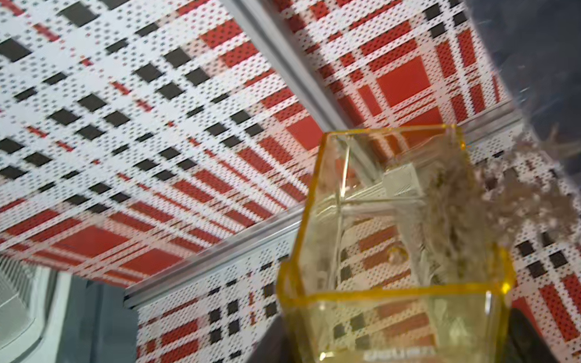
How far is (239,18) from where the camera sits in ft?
1.251

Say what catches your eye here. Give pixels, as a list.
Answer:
- yellow tray [396,297]

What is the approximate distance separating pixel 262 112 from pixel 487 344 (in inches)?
18.83

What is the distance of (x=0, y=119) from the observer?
0.487 metres

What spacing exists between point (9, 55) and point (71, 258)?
1.268ft

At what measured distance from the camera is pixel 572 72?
168 millimetres

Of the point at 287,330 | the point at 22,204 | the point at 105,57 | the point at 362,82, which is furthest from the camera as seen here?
the point at 22,204

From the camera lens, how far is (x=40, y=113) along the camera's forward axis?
0.489m

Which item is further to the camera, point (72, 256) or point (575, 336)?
point (72, 256)

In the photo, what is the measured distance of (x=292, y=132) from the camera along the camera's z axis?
0.582 metres

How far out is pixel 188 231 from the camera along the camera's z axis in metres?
0.748

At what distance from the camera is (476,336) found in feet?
0.267

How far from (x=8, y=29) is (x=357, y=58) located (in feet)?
1.101

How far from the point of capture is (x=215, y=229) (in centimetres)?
76.4

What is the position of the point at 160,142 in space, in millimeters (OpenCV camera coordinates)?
(-155, -50, 556)

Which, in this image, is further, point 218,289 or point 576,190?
point 218,289

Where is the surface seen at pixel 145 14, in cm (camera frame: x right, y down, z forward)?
(-13.3, -15.2, 40.5)

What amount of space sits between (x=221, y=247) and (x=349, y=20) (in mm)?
494
